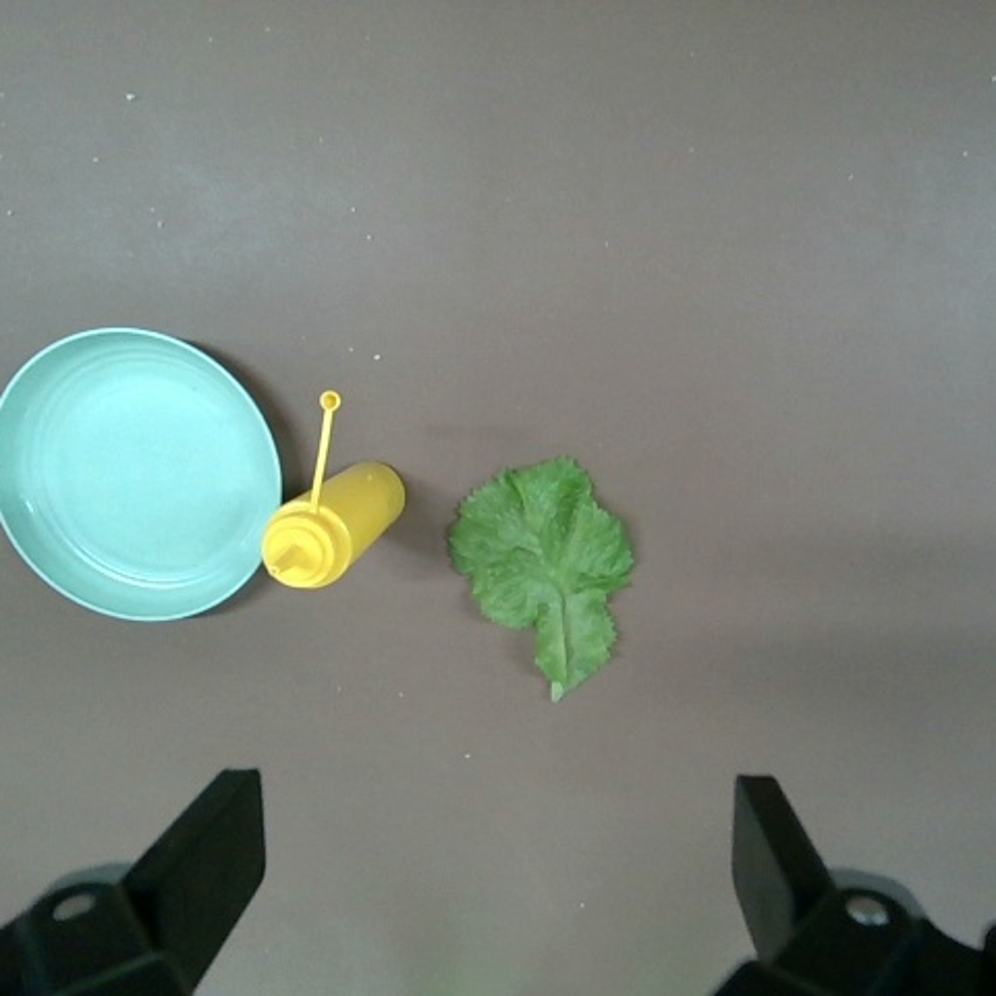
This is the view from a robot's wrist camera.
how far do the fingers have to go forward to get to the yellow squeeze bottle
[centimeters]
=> 25.1
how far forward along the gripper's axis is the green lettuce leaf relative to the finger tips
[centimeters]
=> 38.7
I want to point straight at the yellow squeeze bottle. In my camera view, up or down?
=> up
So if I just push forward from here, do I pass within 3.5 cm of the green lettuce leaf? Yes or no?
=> Yes.
